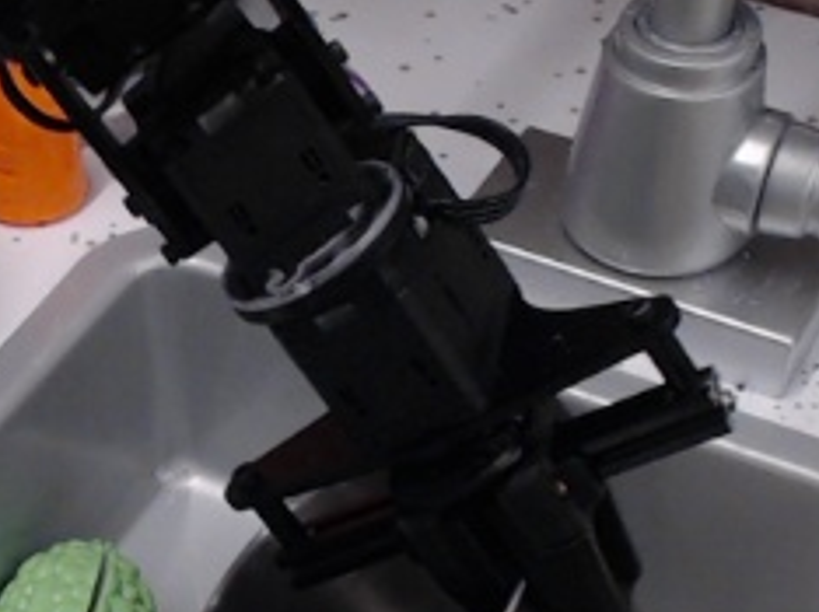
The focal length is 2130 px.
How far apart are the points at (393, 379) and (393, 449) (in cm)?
1.7
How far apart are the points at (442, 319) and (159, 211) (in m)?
0.058
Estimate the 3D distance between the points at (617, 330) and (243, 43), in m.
0.088
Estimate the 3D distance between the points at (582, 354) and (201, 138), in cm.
8.4
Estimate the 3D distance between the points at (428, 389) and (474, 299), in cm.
2.5
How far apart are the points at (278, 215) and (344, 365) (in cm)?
3.5
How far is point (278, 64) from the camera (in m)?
0.373
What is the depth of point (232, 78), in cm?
38.2
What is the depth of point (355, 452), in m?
0.423
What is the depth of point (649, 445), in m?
0.409
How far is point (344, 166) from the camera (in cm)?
38.3
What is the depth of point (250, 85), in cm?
37.4
